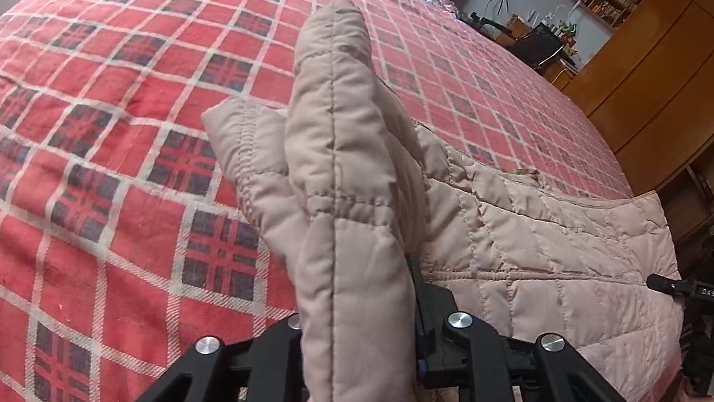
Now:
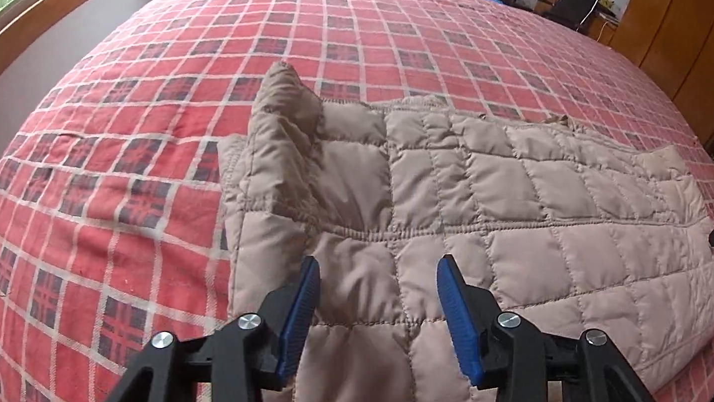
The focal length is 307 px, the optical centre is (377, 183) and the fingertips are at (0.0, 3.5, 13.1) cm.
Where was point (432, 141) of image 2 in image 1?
[453, 178]
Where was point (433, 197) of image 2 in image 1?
[465, 238]
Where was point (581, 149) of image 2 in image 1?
[561, 212]
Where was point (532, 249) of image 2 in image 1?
[543, 305]
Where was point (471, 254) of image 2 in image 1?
[501, 308]
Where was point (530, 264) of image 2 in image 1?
[541, 320]
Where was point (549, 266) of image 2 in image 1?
[553, 323]
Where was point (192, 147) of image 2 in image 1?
[149, 133]
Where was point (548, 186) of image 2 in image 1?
[548, 242]
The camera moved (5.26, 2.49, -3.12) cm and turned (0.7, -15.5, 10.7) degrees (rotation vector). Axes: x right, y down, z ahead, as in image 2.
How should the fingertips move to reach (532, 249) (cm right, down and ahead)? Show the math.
In image 1: (543, 305)
Lens distortion: too large to triangulate
Depth by eye: about 16.2 cm
Right of the camera: about 9.2 cm
Down from the camera: about 3.9 cm
From the fingertips = (right, down, depth) - fingertips = (9.2, 3.9, 16.2) - (0.0, 3.5, 13.1) = (9.2, 0.4, 3.1) cm
Between the fingers? no
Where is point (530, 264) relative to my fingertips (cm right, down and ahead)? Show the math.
In image 1: (541, 320)
Lens distortion: too large to triangulate
Depth by eye: about 15.6 cm
Right of the camera: about 8.8 cm
Down from the camera: about 4.6 cm
From the fingertips = (right, down, depth) - fingertips = (8.8, 4.6, 15.6) - (0.0, 3.5, 13.1) = (8.8, 1.1, 2.5) cm
Between the fingers? no
